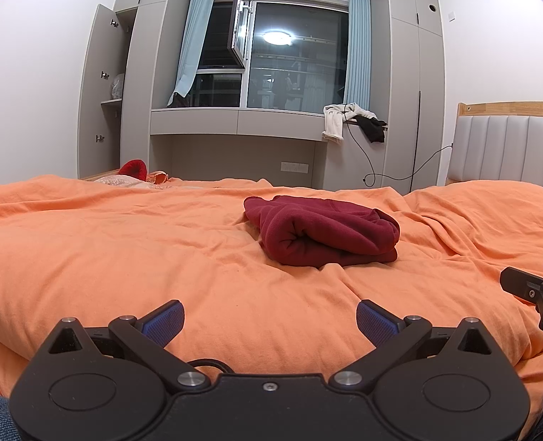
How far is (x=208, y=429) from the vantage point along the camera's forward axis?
43mm

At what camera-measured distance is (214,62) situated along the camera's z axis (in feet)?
7.583

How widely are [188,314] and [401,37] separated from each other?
244.1cm

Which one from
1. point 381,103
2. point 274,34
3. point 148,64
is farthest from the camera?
point 274,34

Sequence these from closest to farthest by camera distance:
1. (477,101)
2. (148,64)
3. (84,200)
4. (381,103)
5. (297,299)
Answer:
(297,299), (84,200), (477,101), (148,64), (381,103)

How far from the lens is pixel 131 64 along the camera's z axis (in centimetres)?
167.7

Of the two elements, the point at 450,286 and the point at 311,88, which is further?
the point at 311,88

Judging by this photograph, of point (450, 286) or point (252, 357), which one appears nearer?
point (252, 357)

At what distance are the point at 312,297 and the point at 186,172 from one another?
7.837 ft

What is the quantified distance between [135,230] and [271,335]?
12.42 inches

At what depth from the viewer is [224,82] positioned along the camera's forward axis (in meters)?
2.439

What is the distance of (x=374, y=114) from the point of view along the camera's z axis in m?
1.912

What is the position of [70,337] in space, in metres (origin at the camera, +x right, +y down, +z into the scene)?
(-0.075, 0.042, 0.072)

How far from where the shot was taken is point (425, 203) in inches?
28.16

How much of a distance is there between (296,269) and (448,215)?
469 mm

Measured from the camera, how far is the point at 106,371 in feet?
0.181

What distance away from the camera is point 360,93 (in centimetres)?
217.5

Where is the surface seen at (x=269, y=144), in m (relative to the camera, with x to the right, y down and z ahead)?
(-0.018, -0.691, 2.384)

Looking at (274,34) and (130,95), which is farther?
(274,34)

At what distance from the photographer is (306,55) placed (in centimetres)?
246.8

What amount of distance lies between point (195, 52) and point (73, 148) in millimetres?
1327

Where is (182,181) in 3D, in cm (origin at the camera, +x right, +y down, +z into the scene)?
(-46.8, -20.7, 135.3)

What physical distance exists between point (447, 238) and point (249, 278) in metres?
0.447
